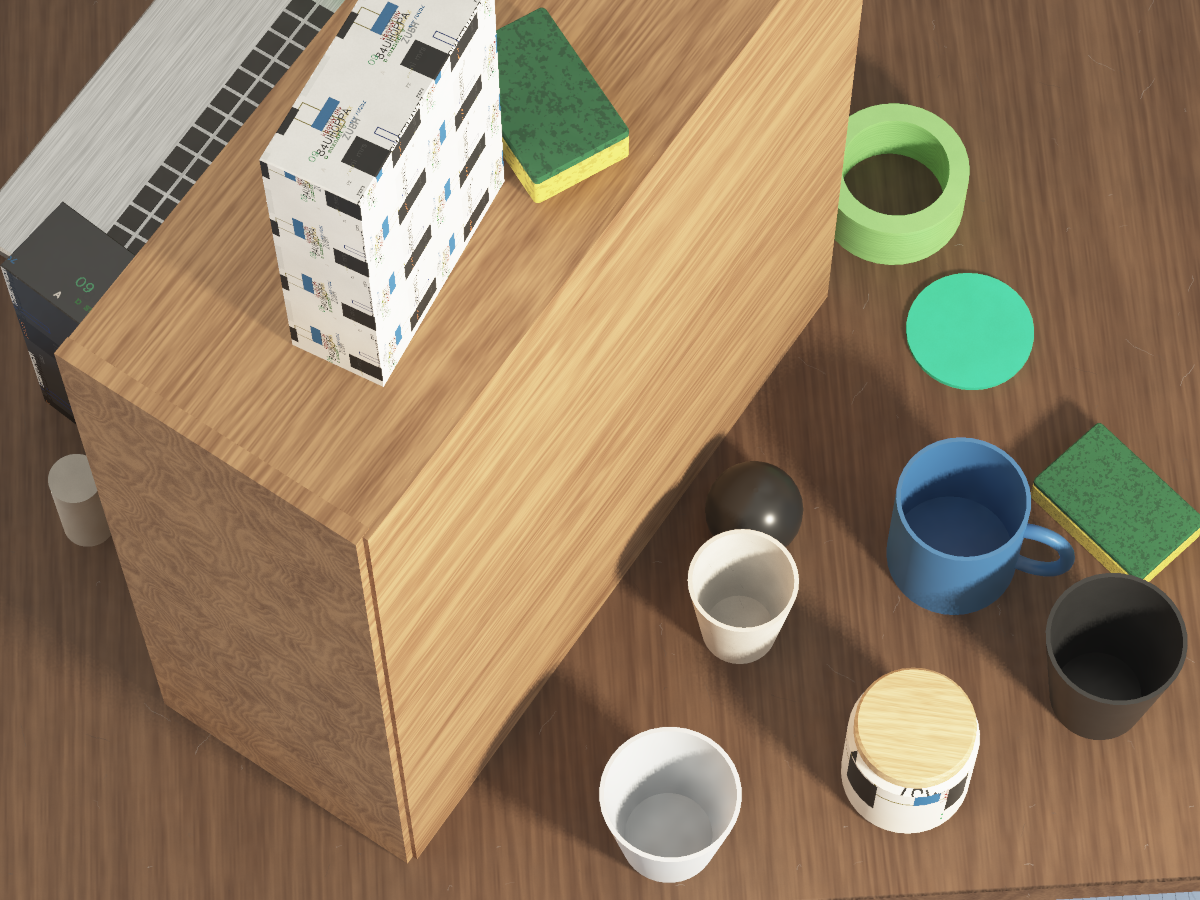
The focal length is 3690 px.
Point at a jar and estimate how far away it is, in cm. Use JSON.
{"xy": [910, 750], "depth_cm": 236.4}
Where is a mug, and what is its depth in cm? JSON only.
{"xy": [964, 527], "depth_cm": 253.2}
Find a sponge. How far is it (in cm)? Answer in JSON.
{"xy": [552, 109], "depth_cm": 201.9}
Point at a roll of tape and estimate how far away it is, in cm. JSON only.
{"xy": [922, 146], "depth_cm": 263.2}
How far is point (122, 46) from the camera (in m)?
2.681
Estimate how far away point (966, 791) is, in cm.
244.0
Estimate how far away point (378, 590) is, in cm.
201.4
